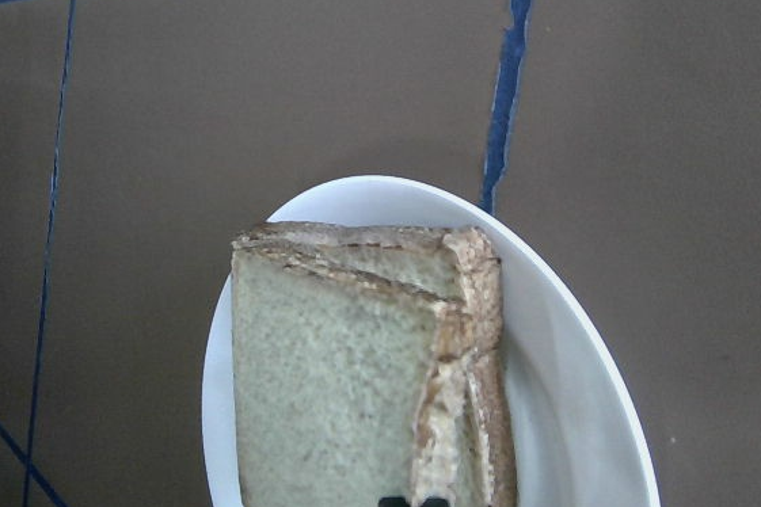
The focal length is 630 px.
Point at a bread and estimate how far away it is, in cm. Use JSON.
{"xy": [345, 286], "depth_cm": 17.5}
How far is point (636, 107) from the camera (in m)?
0.194
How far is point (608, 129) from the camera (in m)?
0.199
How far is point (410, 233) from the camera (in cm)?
20.2
